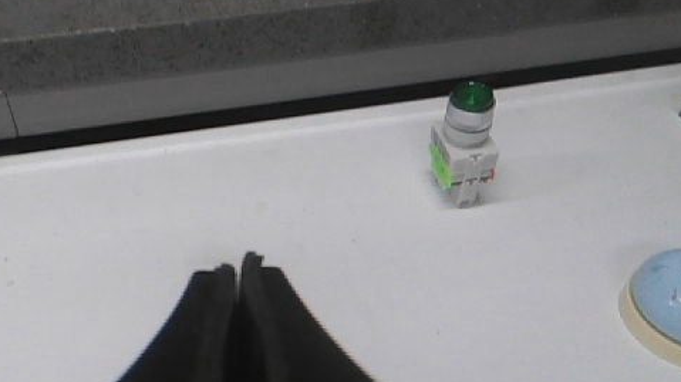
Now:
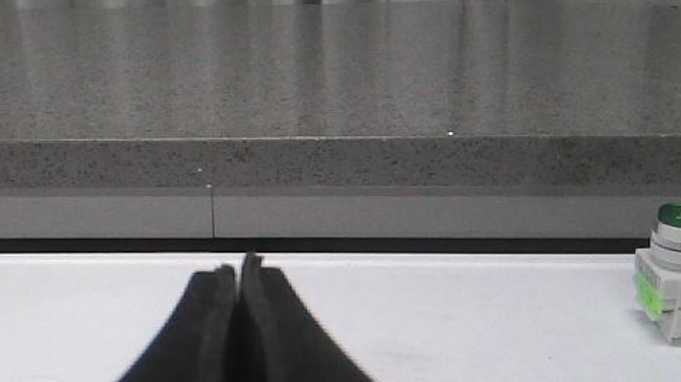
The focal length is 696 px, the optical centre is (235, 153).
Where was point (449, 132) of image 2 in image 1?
[256, 6]
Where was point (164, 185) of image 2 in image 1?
out of view
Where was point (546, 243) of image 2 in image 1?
[356, 97]
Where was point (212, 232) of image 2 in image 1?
[14, 132]
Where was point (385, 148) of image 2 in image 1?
[189, 32]
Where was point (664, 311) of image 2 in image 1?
[453, 184]
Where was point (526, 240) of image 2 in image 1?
[337, 97]
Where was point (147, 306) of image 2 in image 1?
out of view
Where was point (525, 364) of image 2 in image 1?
[332, 251]
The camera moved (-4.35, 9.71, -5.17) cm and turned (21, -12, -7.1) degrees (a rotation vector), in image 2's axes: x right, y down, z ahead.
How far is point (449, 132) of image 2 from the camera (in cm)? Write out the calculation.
Match in image 1: (256, 6)
Lens distortion: small
With the camera's turn undone = (256, 6) rotated by (-21, 12, 7.1) degrees = (408, 277)
Shift in y = 277 - 132 = 145 px
Pixels from centre = 277 - 153 = 124 px
Depth = (focal length * move down - pixels from centre * move ahead) / shift = (696 * 9.71 - 124 * (-5.17)) / 145 = (6758.16 - (-641.08)) / 145 = 7399.24 / 145 = 51.0 cm
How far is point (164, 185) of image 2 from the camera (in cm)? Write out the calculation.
Match in image 1: out of view, so can't triangulate
Depth ≈ 53.7 cm
